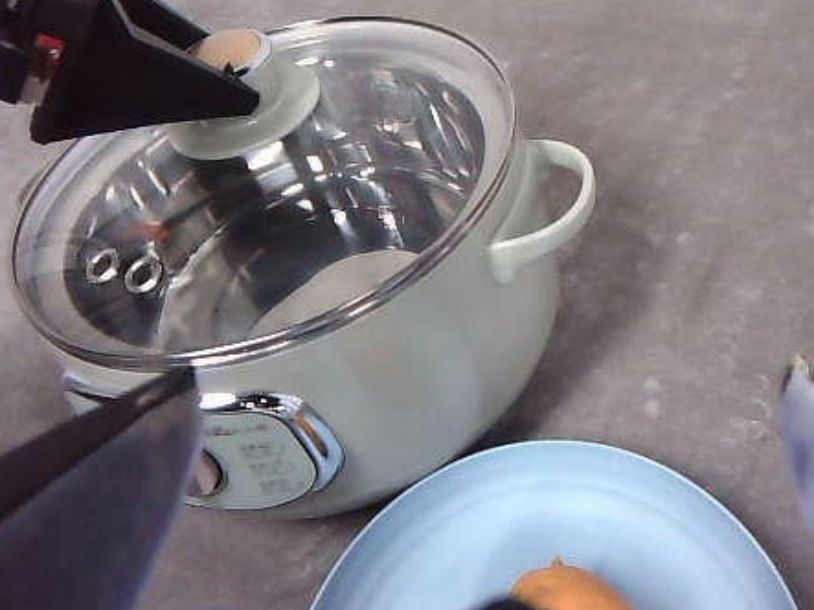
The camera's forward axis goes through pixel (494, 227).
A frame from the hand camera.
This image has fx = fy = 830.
Operator: Report the 3D vector pointing from the gripper's fingertips to the lid. Axes: x right, y down, z forward. Units: centimetres.
Robot: (-17.6, -1.1, 30.2)
